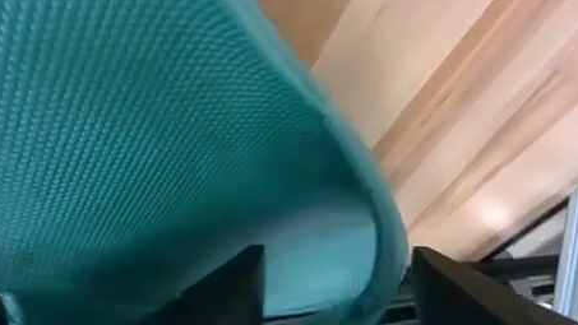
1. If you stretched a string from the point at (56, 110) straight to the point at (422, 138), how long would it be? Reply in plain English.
Approximately 12.8 cm.
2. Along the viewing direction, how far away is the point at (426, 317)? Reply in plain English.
Approximately 9.1 cm.
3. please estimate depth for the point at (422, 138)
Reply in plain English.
The camera is 16.6 cm from the point at (422, 138).
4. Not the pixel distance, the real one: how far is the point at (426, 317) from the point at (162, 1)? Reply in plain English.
~8.9 cm
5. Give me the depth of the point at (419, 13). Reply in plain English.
Somewhere near 11.6 cm.
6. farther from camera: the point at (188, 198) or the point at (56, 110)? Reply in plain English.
The more distant is the point at (188, 198).
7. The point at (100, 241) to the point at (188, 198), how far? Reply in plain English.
About 2.8 cm, straight-line.
